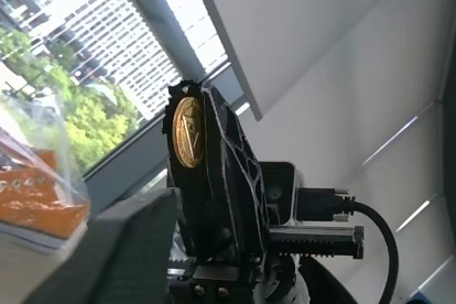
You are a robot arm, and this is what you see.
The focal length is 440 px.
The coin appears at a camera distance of 15.5 centimeters.
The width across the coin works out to 1.1 centimeters.
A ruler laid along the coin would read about 2.5 centimeters.
